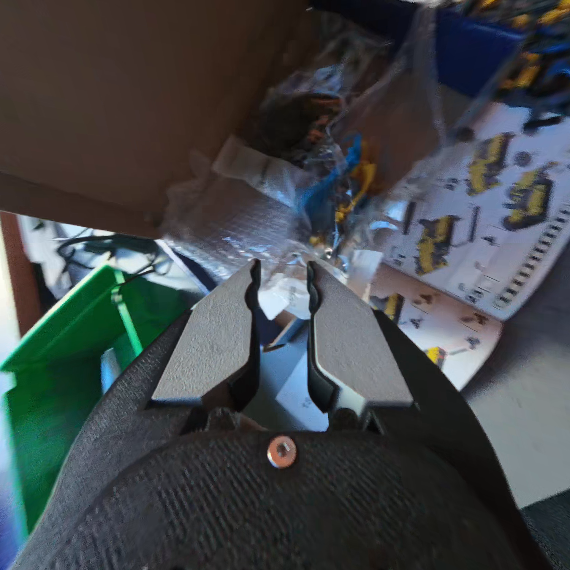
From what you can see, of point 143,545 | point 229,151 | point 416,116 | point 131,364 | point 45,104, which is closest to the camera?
point 143,545

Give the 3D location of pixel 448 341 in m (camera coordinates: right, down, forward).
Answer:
(0.140, 0.049, 0.206)

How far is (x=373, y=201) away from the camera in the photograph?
0.760 ft

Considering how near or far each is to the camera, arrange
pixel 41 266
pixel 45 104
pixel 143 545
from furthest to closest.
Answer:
pixel 41 266 > pixel 45 104 > pixel 143 545

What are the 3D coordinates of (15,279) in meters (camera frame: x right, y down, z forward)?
(-0.422, -0.009, 0.375)

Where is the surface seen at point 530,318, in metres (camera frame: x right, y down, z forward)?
(0.205, 0.028, 0.200)

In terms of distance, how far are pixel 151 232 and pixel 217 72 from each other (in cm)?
18.3

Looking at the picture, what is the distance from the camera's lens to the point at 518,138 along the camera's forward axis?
0.715ft

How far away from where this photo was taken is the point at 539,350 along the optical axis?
19.6cm

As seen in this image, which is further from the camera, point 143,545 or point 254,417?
point 254,417

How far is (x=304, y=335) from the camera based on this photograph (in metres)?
0.27

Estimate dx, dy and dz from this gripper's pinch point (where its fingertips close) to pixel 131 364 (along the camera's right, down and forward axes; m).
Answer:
(-0.046, 0.039, -0.080)

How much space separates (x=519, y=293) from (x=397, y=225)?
0.11m

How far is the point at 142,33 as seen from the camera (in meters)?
0.19

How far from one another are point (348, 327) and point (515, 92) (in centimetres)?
30.1

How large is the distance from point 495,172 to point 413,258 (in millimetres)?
106

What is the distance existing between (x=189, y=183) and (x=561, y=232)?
0.36 meters

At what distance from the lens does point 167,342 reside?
0.08 metres

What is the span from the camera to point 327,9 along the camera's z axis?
26.1 centimetres

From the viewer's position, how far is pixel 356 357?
7.5 centimetres

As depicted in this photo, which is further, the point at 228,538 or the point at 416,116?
the point at 416,116

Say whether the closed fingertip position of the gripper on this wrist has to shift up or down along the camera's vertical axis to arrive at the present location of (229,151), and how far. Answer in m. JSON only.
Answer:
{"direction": "up", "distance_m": 0.153}

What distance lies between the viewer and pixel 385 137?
0.826 ft

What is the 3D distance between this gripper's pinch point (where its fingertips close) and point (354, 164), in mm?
142

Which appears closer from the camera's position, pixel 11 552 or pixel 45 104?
pixel 45 104

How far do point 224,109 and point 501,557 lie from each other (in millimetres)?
362

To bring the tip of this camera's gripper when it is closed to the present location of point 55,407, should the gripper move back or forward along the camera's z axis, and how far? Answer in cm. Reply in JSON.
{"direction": "forward", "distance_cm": 14.9}
